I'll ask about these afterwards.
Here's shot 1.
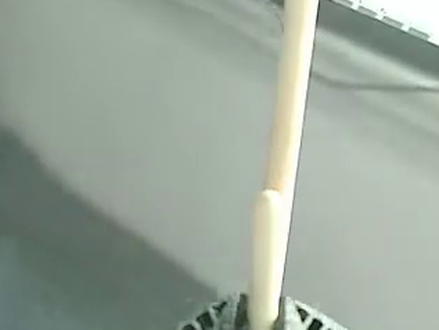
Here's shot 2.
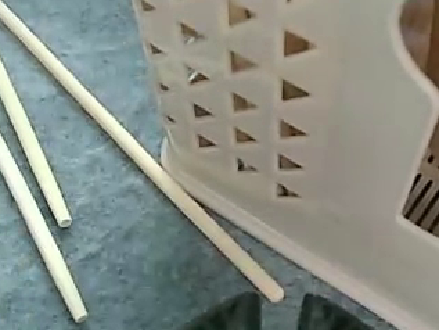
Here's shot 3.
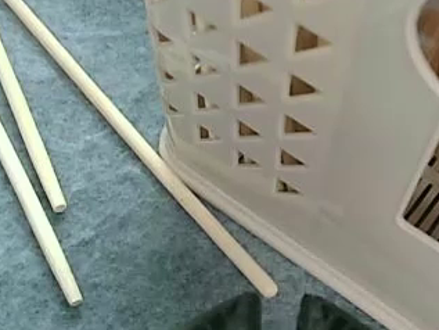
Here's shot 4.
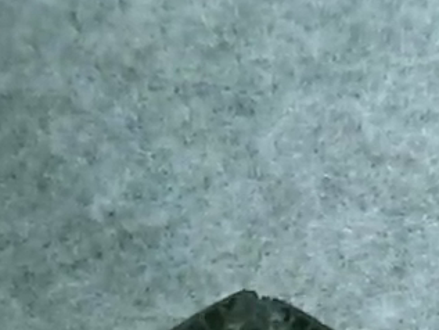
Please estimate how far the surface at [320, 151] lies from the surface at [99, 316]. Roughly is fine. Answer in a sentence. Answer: The 3D distance between the surface at [320, 151] and the surface at [99, 316] comes to 7 centimetres.
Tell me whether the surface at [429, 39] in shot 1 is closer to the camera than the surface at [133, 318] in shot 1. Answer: yes
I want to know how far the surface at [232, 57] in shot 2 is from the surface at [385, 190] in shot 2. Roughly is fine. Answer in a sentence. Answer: The 3D distance between the surface at [232, 57] in shot 2 and the surface at [385, 190] in shot 2 comes to 5 centimetres.
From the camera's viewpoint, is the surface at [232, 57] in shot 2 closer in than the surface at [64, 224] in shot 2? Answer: yes
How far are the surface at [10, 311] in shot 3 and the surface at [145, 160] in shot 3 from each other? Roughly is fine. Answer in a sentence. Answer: The surface at [145, 160] in shot 3 lies at a distance from the surface at [10, 311] in shot 3 of about 7 centimetres.
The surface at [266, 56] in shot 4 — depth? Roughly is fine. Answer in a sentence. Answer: The surface at [266, 56] in shot 4 sits 14 centimetres from the camera.
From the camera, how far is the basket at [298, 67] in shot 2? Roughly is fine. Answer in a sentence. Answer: From where the picture was taken, the basket at [298, 67] in shot 2 is about 14 centimetres away.
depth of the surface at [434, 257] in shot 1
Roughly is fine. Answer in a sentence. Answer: Seen from the camera, the surface at [434, 257] in shot 1 lies at a depth of 45 centimetres.
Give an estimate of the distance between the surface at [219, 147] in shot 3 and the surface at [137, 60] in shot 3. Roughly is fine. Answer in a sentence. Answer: The actual distance between the surface at [219, 147] in shot 3 and the surface at [137, 60] in shot 3 is close to 8 centimetres.
